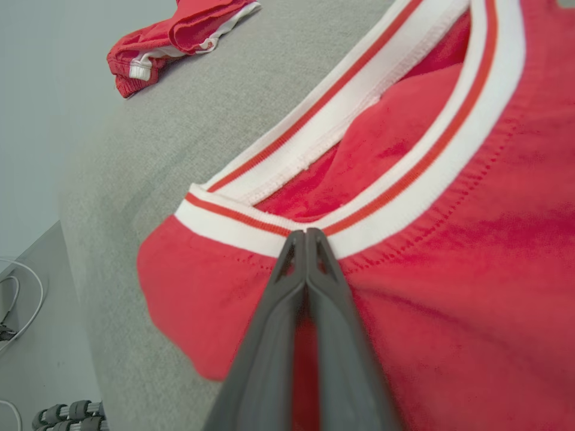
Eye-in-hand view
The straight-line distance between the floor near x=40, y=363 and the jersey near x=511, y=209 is 0.998 m.
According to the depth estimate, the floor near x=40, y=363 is 0.725 m from the camera.
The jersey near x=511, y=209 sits 0.084 m from the camera.
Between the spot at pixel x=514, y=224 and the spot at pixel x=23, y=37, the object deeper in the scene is the spot at pixel x=23, y=37.
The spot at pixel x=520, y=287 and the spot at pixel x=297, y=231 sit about 0.065 m from each other.
